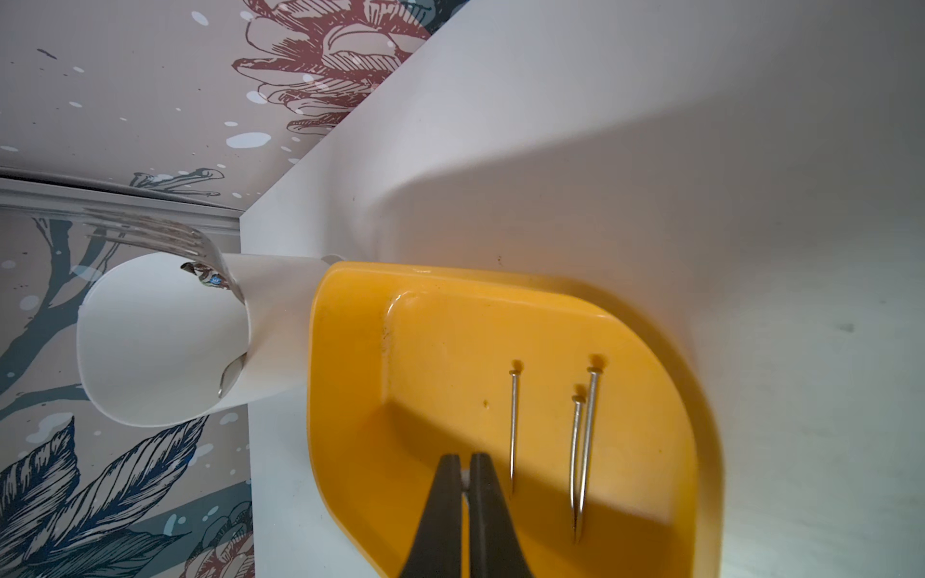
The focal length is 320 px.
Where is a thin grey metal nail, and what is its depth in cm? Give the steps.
Pixel: (595, 372)
Edges: (581, 531), (595, 368)
Apparent size = √((595 − 581)² + (531 − 368)²) = 164 px
True size ≈ 8.3 cm
Depth = focal length × true size / apparent size = 320 × 8.3 / 164 = 16.2 cm
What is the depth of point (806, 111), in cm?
11.9
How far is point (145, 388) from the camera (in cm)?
24.6
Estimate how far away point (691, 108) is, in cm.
14.2
